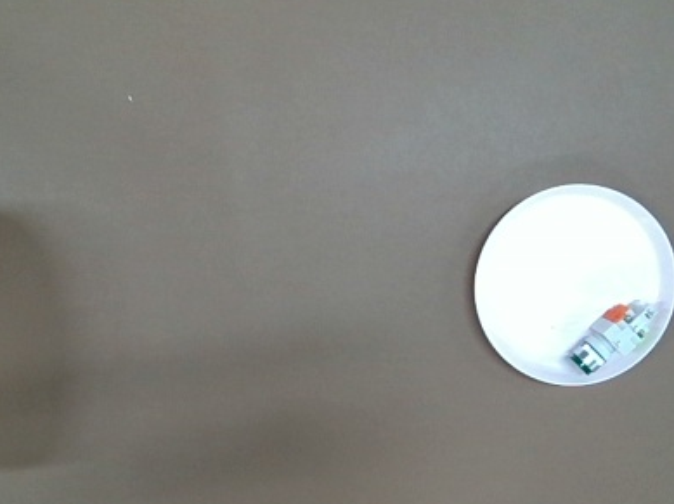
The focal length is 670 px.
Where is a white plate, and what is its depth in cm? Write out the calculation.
Position in the image: (579, 248)
Opposite edges: (576, 184), (576, 385)
Size in the image = 385 - 184 = 201 px
Actual size: about 18.5 cm
Depth = focal length * actual size / size in the image = 670 * 18.5 / 201 = 61.7 cm
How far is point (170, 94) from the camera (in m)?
0.613
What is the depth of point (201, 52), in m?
0.608
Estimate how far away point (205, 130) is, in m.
0.617
